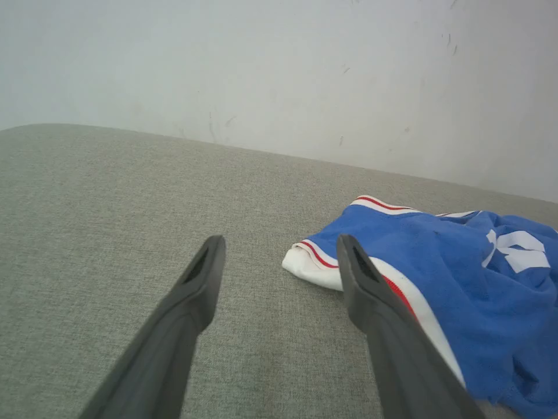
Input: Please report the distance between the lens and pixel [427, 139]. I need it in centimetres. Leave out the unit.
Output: 58
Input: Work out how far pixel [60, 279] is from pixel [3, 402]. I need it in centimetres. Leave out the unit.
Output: 8
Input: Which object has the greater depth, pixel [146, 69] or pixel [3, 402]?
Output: pixel [146, 69]
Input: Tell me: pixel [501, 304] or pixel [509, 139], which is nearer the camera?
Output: pixel [501, 304]
